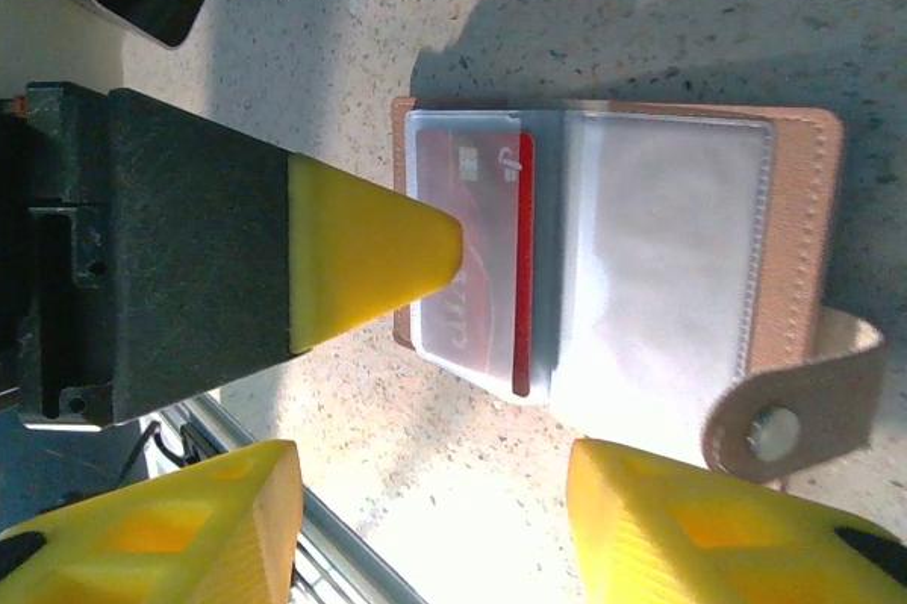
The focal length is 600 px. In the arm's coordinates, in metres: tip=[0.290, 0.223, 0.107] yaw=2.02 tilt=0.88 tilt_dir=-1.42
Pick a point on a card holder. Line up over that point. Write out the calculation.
Card holder: at (650, 261)
Going straight down, the gripper lands at: (695, 335)
Error right in the image ≈ -0.013 m
Error up in the image ≈ 0.016 m
Image right, in the arm's axes = (cos(yaw), sin(yaw)) = (cos(2.02), sin(2.02)) = (-0.434, 0.901)
Image up, in the arm's axes = (-sin(yaw), cos(yaw)) = (-0.901, -0.434)
Move = error right × image right + error up × image up = -0.013 × (-0.434, 0.901) + 0.016 × (-0.901, -0.434) = (-0.009, -0.019) m
Target = tip + move = (0.290, 0.223) + (-0.009, -0.019) = (0.281, 0.204) m
Length of the move = √((-0.009)² + (-0.019)²) = 0.021 m
Lined up before moving (within 0.02 m)? 0.021 ≥ 0.02, so no
